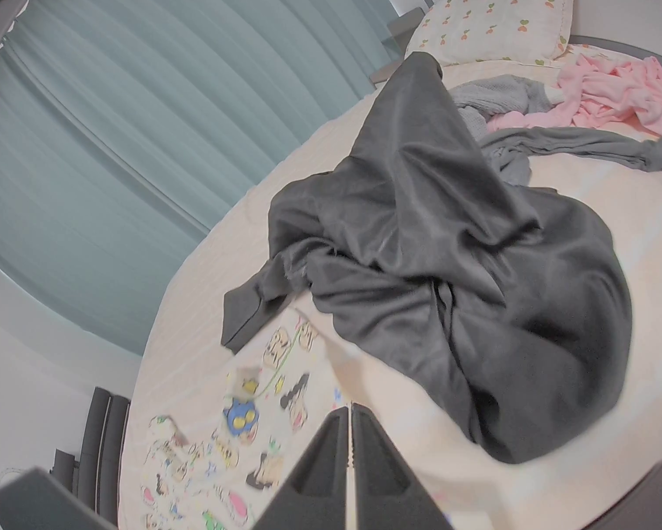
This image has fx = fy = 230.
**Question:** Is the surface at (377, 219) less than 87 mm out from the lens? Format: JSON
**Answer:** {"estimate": false}

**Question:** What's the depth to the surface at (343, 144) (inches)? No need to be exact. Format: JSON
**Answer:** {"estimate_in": 22}

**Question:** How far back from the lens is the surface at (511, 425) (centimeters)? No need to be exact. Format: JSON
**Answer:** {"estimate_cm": 7}

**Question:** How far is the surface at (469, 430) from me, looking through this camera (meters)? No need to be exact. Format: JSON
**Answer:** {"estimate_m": 0.09}

